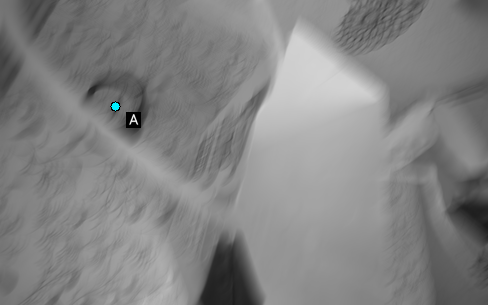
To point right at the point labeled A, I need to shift 19.4 centimeters to the left and 2.0 centimeters up.
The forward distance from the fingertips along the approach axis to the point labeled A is 23.8 centimeters.
